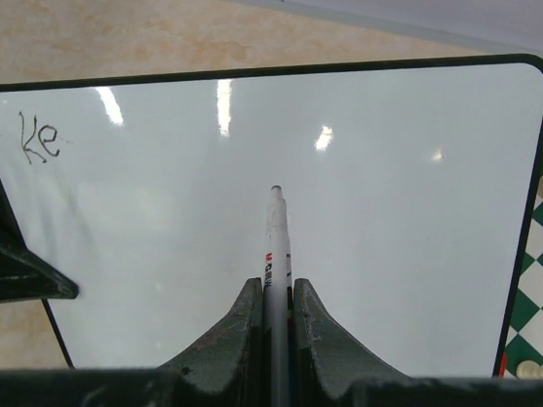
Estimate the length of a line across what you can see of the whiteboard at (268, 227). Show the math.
True size: about 40.6 cm
Opposite edges: (25, 241), (529, 213)
Size in the image = sqrt((529 - 25)^2 + (241 - 213)^2) = 505 px
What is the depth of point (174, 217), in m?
0.34
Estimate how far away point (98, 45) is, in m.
0.60
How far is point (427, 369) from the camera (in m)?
0.36
